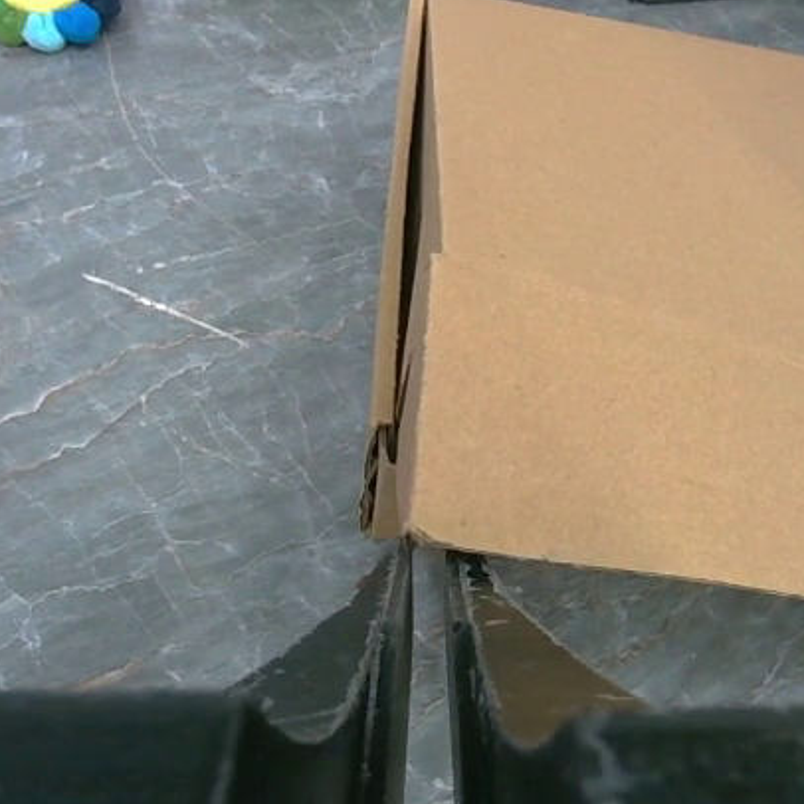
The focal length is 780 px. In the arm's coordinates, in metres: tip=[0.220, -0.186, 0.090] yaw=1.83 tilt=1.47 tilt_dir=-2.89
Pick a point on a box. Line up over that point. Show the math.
Box: at (719, 321)
Going straight down, the gripper lands at: (429, 559)
Gap right in the picture ≈ 0.069 m
Gap up in the picture ≈ 0.065 m
Picture right, in the arm's axes = (cos(yaw), sin(yaw)) = (cos(1.83), sin(1.83)) = (-0.256, 0.967)
Picture up, in the arm's axes = (-sin(yaw), cos(yaw)) = (-0.967, -0.256)
Move = gap right × picture right + gap up × picture up = 0.069 × (-0.256, 0.967) + 0.065 × (-0.967, -0.256) = (-0.081, 0.050) m
Goal = tip + move = (0.220, -0.186) + (-0.081, 0.050) = (0.139, -0.136) m
Length of the move = √((-0.081)² + 0.050²) = 0.095 m
Already lined up (within 0.02 m)? 0.095 ≥ 0.02, so no
